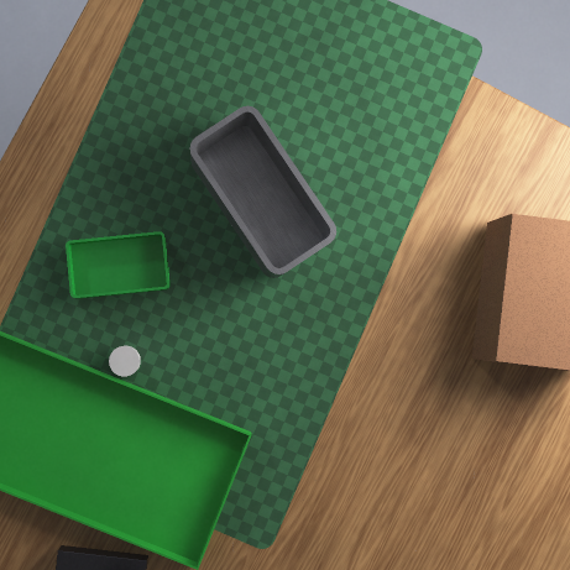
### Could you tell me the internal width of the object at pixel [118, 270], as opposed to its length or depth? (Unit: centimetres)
6cm.

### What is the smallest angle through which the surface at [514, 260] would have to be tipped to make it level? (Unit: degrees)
0°.

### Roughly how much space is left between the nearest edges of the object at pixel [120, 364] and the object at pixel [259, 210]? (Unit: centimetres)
16cm.

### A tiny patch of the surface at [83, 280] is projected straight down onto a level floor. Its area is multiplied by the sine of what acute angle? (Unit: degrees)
90°.

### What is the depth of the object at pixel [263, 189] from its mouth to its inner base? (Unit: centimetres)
6cm.

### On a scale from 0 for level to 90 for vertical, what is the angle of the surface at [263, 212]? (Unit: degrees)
0°.

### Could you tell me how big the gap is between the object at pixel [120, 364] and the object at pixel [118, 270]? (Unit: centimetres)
6cm.

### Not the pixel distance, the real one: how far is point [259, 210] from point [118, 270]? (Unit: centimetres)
16cm.

